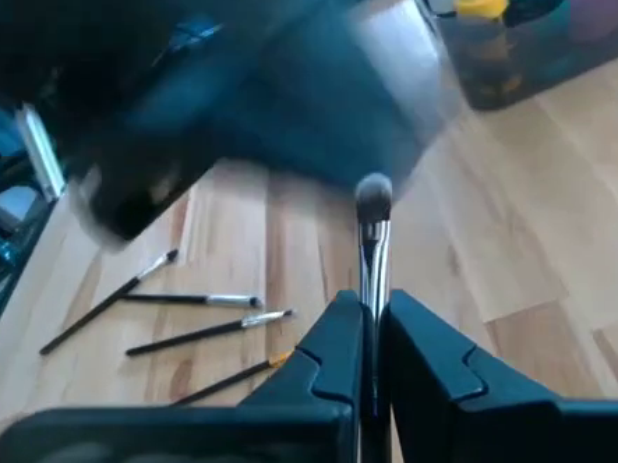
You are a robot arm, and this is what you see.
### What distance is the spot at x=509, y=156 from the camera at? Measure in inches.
Looks like 11.6 in.

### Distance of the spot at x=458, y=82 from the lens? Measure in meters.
About 0.368 m.

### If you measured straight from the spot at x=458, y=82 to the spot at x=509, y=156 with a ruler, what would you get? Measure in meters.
It's about 0.105 m.

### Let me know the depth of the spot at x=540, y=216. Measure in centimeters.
About 25.5 cm from the camera.

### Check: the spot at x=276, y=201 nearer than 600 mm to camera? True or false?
True

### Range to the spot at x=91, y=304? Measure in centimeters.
I'd estimate 41.4 cm.

